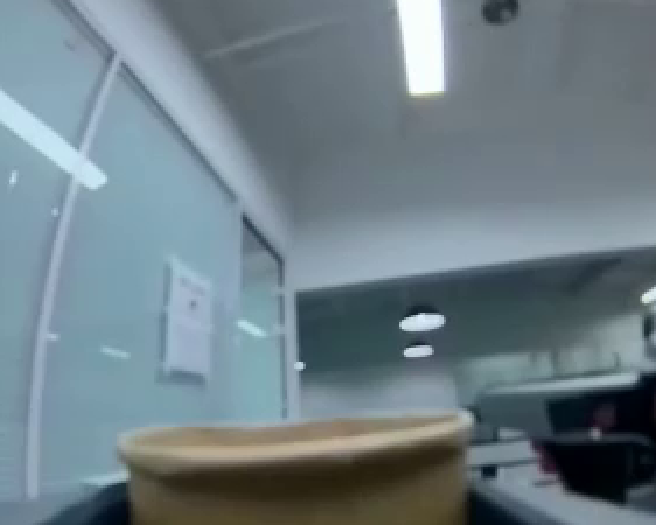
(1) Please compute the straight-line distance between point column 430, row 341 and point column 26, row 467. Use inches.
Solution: 238.6
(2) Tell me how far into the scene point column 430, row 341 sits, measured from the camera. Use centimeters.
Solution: 599.5
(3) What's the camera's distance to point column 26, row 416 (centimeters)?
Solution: 60.7
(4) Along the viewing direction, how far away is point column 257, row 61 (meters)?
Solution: 2.192
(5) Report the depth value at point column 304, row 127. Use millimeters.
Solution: 3147
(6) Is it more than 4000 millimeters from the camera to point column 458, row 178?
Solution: No.
